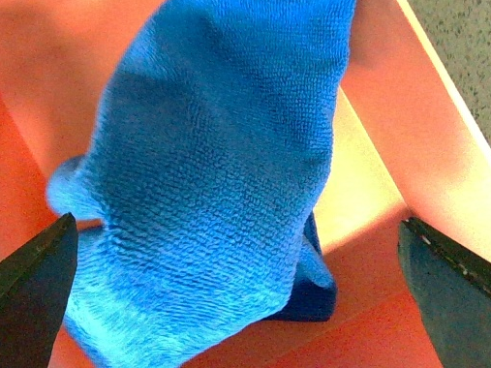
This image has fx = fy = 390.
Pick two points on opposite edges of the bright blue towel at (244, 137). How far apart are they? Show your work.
Real size ≈ 10.7 cm
Endpoints: (95, 127), (331, 143)
Size in the image = √((331 − 95)² + (143 − 127)²) = 237 px
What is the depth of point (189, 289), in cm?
14.3
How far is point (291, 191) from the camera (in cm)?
16.5
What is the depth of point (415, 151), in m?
0.23
